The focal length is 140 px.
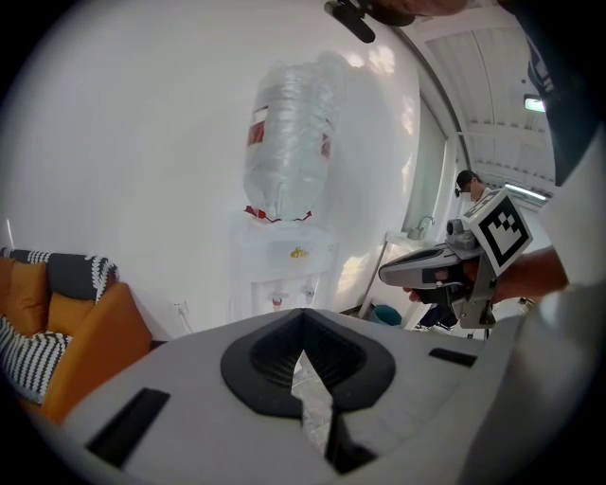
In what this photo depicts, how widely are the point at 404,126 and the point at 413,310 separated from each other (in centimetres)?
138.8

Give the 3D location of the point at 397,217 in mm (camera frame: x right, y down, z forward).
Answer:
(775, -187, 1041)

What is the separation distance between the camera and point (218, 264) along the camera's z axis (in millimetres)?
556

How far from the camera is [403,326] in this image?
87.2 centimetres

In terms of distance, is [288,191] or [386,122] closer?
[288,191]

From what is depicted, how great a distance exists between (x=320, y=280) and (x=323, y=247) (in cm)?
13.0

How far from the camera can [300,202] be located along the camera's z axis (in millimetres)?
388

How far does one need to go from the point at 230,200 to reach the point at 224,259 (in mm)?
247

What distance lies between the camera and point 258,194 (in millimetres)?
353

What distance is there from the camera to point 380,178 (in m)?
0.82

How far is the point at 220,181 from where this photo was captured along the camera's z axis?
0.46m

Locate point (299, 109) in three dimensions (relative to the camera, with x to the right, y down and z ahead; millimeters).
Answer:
(-7, -322, 278)

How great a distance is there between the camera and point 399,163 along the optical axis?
2.818 feet

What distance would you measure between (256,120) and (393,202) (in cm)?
104.1

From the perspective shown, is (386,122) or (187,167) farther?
(386,122)

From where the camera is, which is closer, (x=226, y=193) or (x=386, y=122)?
(x=226, y=193)

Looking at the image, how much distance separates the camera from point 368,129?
66.0 centimetres

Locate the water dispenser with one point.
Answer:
(282, 270)
